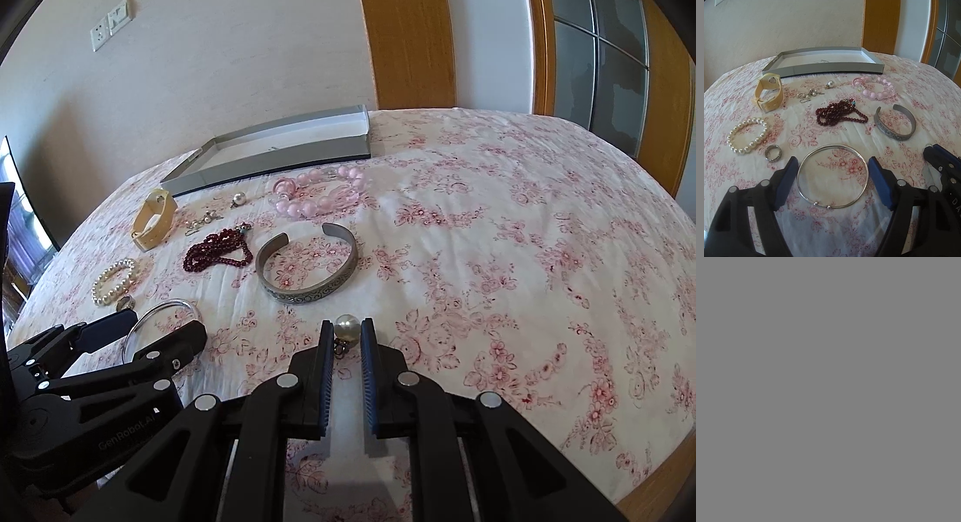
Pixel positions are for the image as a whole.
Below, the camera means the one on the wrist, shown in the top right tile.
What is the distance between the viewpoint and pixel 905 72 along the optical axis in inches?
11.73

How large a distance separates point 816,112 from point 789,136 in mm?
50

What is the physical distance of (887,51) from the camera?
1.440 ft

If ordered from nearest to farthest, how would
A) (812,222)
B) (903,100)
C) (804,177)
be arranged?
(812,222), (804,177), (903,100)

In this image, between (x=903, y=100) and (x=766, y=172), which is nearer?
(x=766, y=172)

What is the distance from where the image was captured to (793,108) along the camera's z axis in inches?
7.09

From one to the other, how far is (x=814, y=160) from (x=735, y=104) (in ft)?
0.718

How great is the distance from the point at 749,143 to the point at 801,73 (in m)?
0.189

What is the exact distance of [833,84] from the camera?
21.4 cm

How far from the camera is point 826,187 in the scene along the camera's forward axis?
0.107 meters

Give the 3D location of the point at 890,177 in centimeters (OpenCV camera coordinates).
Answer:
(4.5, 3.7, 8.0)

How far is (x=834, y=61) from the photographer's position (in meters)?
0.315

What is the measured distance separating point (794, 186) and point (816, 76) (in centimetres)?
22.6

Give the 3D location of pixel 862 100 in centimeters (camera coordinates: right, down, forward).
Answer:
(4.9, -4.5, 19.1)

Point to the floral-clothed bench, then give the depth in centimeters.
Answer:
[933,103], 20.1 centimeters

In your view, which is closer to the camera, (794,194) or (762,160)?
(794,194)

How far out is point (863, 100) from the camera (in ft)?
0.630

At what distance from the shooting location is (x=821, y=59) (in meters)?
0.325
